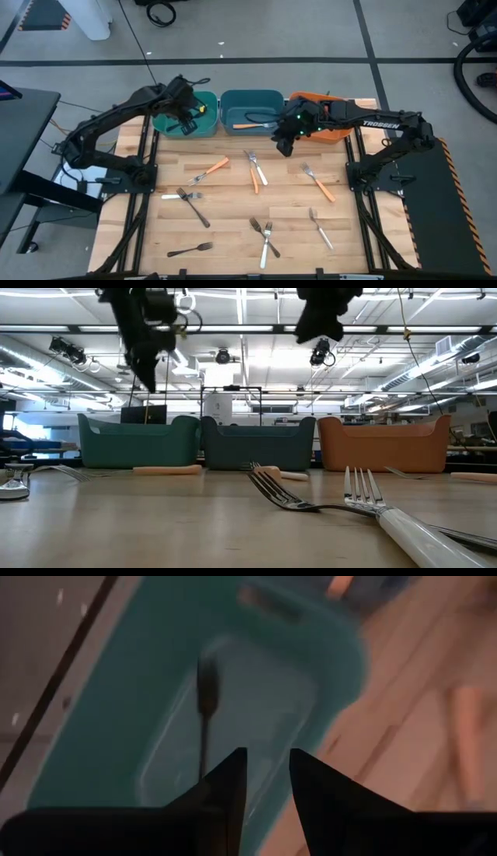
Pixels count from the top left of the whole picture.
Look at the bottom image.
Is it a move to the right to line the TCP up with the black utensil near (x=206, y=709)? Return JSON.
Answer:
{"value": false}
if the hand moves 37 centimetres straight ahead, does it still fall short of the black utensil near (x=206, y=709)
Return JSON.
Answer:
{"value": false}
